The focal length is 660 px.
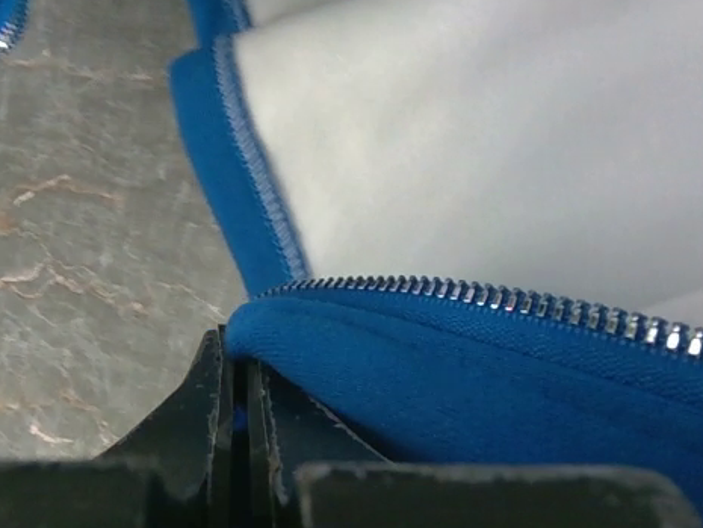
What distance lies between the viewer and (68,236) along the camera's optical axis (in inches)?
10.03

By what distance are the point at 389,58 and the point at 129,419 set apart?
6.27 inches

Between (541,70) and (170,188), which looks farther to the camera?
(170,188)

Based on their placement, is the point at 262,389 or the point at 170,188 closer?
the point at 262,389

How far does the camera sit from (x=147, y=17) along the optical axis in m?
0.245

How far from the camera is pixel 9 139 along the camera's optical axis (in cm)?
27.0

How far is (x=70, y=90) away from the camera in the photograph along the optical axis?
0.259m

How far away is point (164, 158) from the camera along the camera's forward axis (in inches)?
9.42

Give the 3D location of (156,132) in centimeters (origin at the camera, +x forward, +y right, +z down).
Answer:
(24.1, -7.4, -5.0)

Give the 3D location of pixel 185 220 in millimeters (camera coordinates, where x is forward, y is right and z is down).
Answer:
(235, -62, -16)

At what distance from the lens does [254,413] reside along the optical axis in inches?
3.75

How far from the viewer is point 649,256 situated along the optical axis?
17.9cm

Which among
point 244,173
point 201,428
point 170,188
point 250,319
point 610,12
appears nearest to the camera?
point 201,428

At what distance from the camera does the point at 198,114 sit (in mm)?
210

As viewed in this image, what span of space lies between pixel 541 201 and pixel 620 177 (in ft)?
0.065

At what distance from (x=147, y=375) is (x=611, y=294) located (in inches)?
6.20

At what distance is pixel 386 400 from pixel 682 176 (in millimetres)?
118

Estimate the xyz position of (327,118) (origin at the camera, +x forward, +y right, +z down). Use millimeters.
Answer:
(207, -8, -46)

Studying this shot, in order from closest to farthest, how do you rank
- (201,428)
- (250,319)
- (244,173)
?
(201,428), (250,319), (244,173)

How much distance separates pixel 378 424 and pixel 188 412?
0.028 m

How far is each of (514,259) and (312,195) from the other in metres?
0.064

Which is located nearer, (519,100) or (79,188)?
(519,100)

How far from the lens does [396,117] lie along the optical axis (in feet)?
0.668
